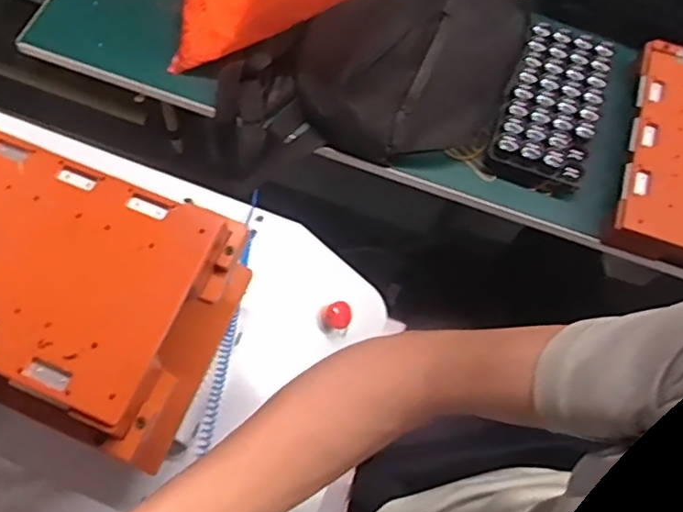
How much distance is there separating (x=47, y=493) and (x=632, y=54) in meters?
0.754

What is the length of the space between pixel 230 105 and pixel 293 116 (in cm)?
6.9

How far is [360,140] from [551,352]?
0.339 metres

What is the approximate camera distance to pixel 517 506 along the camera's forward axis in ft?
1.907

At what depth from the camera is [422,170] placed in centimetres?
67.3

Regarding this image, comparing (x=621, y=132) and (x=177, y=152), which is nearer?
(x=621, y=132)

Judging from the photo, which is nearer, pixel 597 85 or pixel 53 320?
pixel 53 320

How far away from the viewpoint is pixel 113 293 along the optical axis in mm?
434

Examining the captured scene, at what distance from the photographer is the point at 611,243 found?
2.167ft

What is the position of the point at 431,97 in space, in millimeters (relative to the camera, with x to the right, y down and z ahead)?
(96, -171, 694)

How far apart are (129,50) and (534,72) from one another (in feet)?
1.465

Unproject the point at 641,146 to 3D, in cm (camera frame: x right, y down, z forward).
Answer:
(30.4, -11.2, 67.3)

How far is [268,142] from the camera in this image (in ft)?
2.262

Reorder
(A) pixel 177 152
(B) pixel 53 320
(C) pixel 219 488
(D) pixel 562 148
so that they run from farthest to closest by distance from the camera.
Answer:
1. (A) pixel 177 152
2. (D) pixel 562 148
3. (B) pixel 53 320
4. (C) pixel 219 488

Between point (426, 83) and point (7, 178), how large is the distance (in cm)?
43.1

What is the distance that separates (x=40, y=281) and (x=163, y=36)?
0.381 m

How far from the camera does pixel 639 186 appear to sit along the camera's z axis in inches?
25.68

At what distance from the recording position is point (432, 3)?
73.2cm

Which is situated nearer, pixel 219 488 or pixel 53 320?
pixel 219 488

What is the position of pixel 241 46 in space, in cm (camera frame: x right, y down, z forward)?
(-10.8, -22.6, 67.6)

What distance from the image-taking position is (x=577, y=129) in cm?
68.0

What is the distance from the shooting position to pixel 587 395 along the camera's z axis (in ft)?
1.249

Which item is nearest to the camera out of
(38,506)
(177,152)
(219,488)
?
(219,488)
